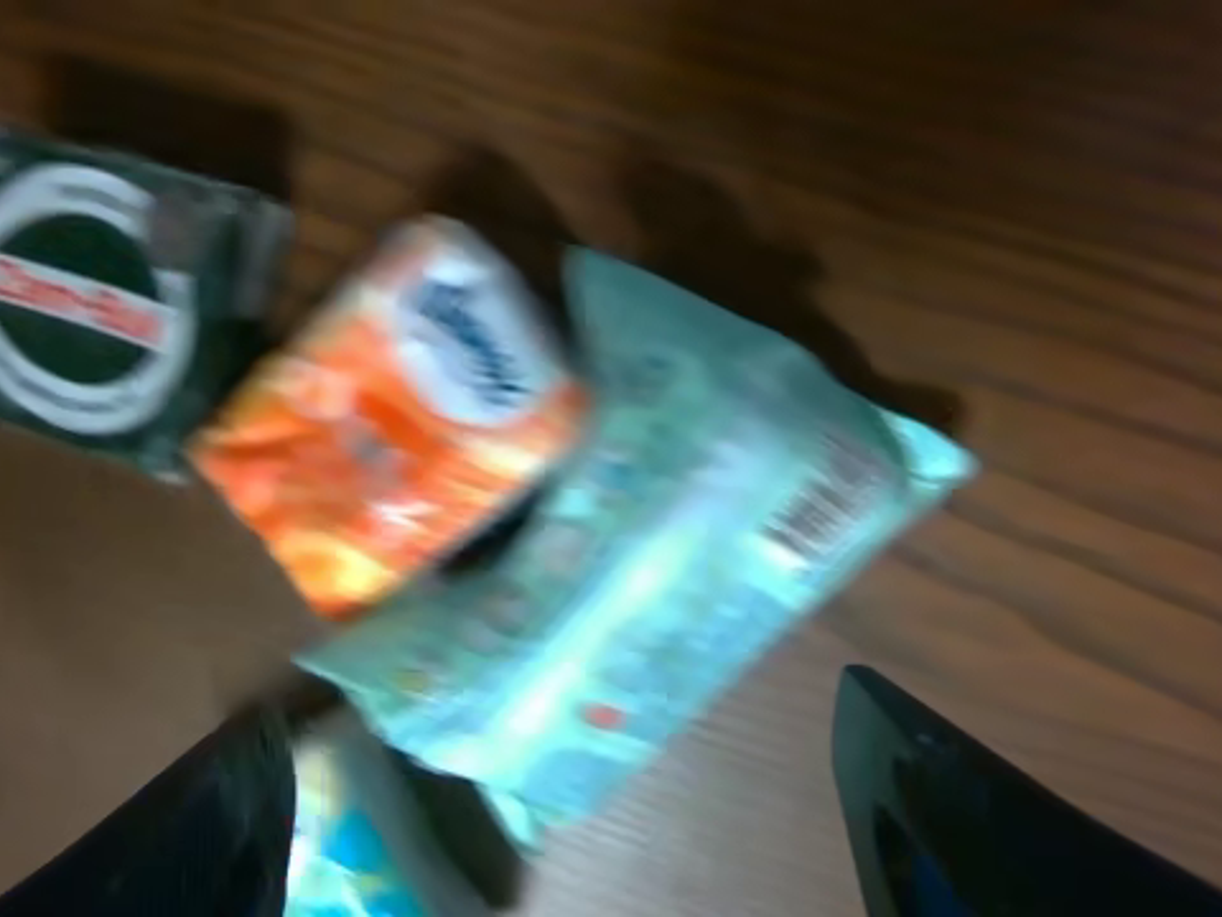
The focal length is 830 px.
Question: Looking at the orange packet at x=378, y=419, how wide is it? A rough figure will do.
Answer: 7 cm

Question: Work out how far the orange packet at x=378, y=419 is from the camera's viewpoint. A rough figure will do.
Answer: 16 cm

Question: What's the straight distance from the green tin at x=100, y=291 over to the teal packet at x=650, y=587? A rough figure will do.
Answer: 13 cm

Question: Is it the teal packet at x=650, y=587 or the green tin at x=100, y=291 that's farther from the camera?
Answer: the green tin

